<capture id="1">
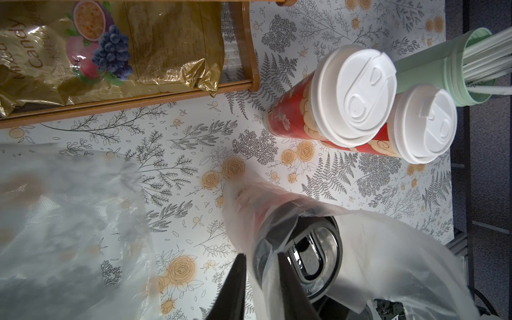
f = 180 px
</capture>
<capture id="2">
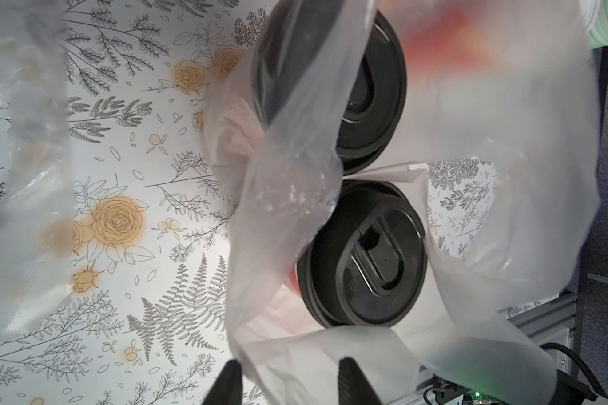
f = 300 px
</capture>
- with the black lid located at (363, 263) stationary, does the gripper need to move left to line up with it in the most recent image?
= no
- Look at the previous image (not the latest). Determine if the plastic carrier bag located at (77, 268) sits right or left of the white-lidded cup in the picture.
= left
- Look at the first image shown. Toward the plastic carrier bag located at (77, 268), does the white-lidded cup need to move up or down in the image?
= down
